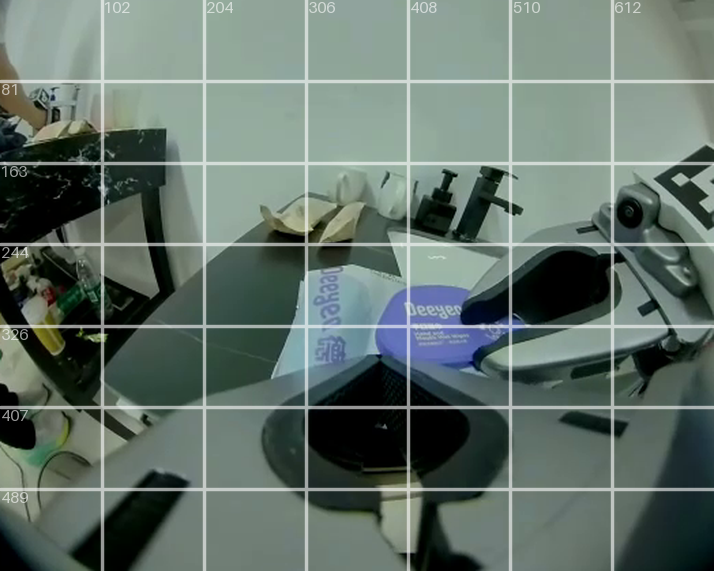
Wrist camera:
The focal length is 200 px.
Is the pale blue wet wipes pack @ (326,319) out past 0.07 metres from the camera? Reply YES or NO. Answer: YES
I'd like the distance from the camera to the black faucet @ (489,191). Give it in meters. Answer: I'd say 0.368 metres.
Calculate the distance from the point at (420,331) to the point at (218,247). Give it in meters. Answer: Estimated: 0.609 metres.
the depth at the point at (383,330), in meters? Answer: Around 0.129 metres.
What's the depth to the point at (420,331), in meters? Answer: Around 0.124 metres.
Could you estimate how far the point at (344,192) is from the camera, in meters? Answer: Roughly 0.369 metres.
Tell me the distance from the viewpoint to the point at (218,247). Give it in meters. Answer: It's about 0.527 metres away.
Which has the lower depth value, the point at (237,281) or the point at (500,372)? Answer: Closer: the point at (500,372)
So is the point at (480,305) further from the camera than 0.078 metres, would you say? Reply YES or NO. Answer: YES
